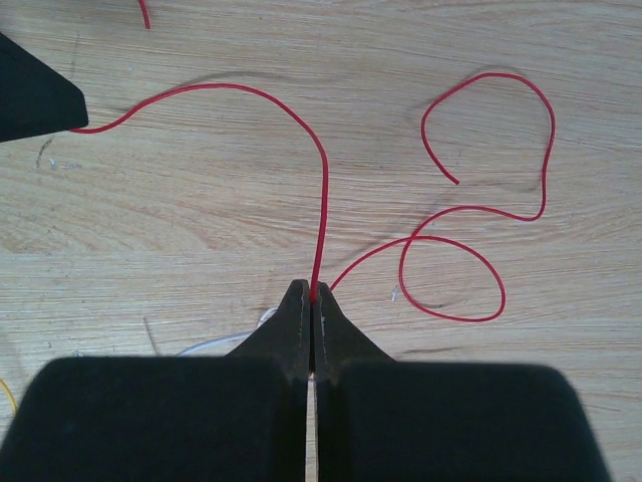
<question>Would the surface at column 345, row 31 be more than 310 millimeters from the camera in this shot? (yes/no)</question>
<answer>No.</answer>
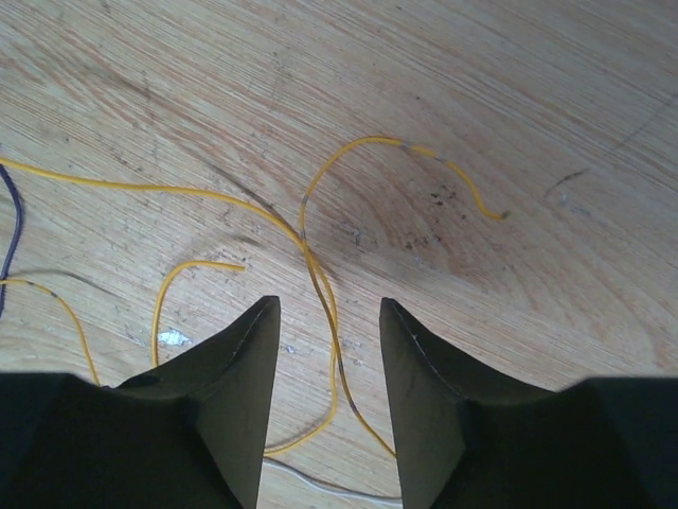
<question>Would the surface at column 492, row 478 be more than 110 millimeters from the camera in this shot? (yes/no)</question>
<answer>No.</answer>
